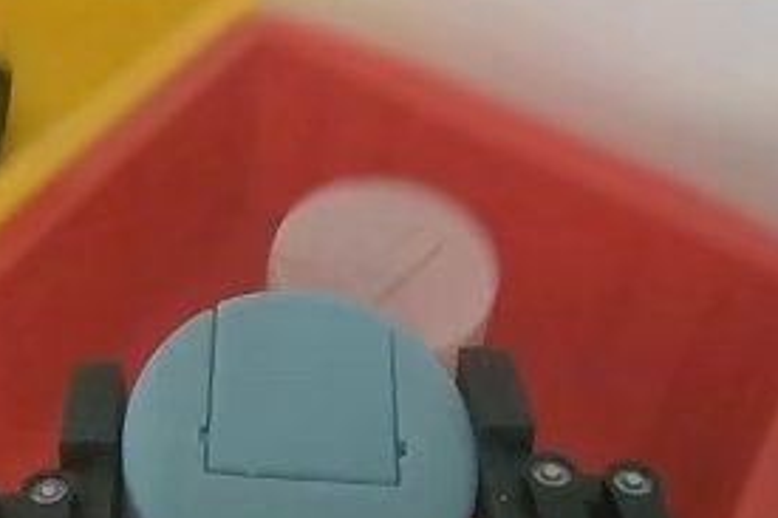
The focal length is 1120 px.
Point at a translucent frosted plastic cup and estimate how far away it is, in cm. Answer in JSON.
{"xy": [386, 259], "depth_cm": 23.6}
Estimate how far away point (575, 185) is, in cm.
27.5
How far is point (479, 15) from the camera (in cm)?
33.5
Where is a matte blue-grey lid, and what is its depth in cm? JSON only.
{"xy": [284, 434], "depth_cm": 15.3}
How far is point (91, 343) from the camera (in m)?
0.299
